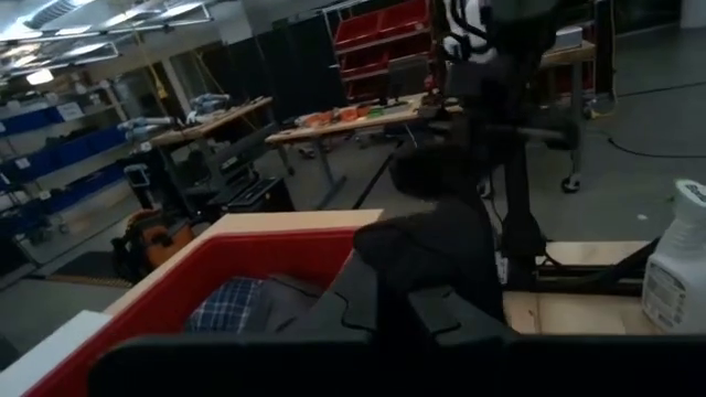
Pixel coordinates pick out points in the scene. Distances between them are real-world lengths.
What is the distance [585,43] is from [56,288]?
14.693 ft

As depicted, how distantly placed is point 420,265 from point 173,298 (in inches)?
30.62

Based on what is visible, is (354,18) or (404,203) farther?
(354,18)

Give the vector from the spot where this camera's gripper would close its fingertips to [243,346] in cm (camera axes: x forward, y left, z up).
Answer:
(-7.4, 2.1, 0.5)

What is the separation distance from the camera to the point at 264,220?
4.429ft

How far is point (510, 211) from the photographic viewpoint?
71.5 centimetres

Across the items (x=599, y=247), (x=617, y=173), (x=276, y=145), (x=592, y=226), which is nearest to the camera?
(x=599, y=247)

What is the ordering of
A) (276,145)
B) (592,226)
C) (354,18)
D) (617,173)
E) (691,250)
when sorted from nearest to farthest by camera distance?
(691,250)
(592,226)
(617,173)
(276,145)
(354,18)

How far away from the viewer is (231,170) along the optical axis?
3.718m

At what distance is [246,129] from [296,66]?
3.382 ft

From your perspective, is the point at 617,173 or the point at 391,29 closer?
the point at 617,173

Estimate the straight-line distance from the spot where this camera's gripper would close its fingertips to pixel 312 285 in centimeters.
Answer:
69.1

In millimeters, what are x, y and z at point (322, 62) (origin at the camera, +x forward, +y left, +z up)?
(4155, 385, 1629)

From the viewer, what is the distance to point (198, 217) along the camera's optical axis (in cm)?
303.5

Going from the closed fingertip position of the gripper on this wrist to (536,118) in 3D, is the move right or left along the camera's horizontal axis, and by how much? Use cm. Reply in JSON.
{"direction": "right", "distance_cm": 17.9}

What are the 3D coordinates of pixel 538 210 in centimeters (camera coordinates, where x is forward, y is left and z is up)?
(243.3, -125.4, -5.6)

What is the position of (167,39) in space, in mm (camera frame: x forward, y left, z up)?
(4766, 2541, 2195)

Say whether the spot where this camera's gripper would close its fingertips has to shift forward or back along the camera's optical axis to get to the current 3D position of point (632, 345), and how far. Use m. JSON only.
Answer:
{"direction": "back", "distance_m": 0.074}

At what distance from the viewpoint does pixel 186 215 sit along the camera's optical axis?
324.1 centimetres

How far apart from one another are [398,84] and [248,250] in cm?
294.9

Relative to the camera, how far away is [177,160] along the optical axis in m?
3.535

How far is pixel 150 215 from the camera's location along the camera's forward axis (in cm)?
284.3

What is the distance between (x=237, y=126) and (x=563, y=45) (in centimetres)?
302.4

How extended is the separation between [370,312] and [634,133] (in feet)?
12.654

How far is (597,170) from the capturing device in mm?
2671

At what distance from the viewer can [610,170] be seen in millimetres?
2625

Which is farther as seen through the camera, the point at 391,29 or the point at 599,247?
the point at 391,29
